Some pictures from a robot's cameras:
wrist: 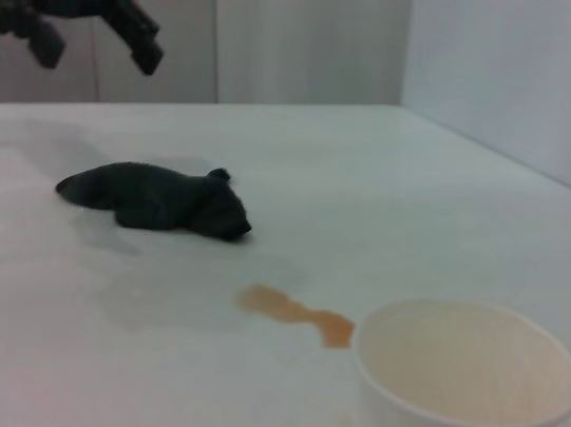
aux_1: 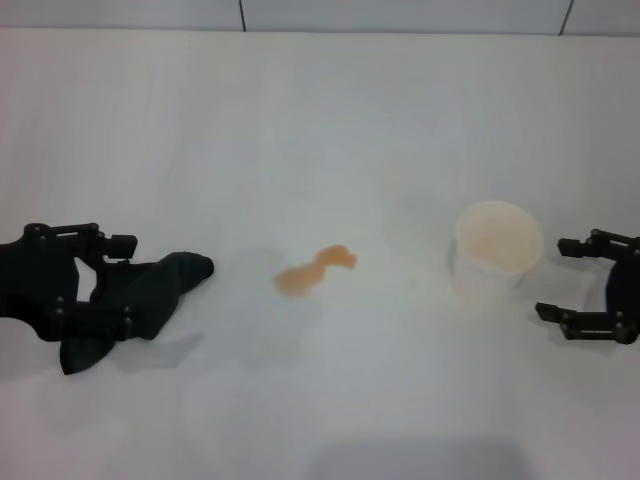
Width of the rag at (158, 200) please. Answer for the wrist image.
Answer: about 4.6 cm
